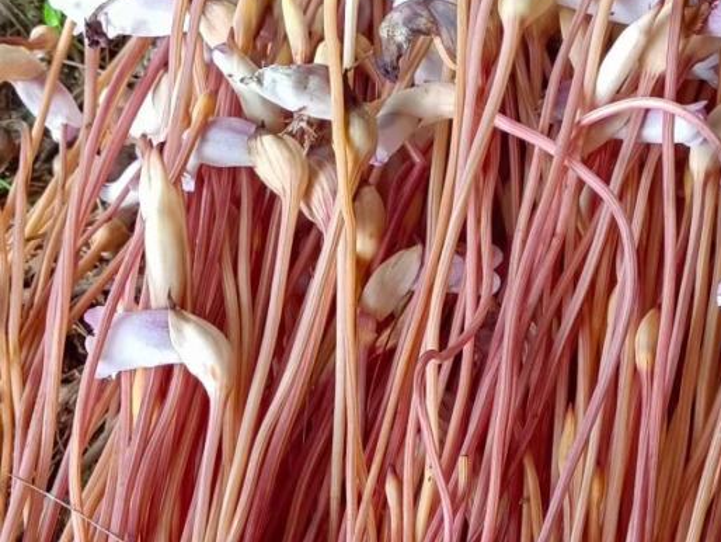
Q: How far back from the lens is the flower bud at column 162, row 232 (centimetres)?
A: 34.8 cm
Q: From this vantage point, how far off is point column 612, row 77 (centimetres)?
A: 34.7 cm
Q: How much is the distance from point column 309, row 501 to the flower bud at column 162, row 232 (centimetres)?
A: 6.2 cm
Q: Based on this photo, what's the distance between point column 159, row 7 and point column 608, row 497 (centimetres)?
A: 14.7 cm
Q: Could you check if point column 159, row 7 is closer to the camera than 20 cm? Answer yes or no.
A: No
Q: From the viewpoint of this shot, is point column 608, row 497 under 20 cm away? Answer yes or no.
A: No
Q: Give the depth of point column 309, row 501 relative to the camera. Answer in centimetres.
A: 36.2 cm
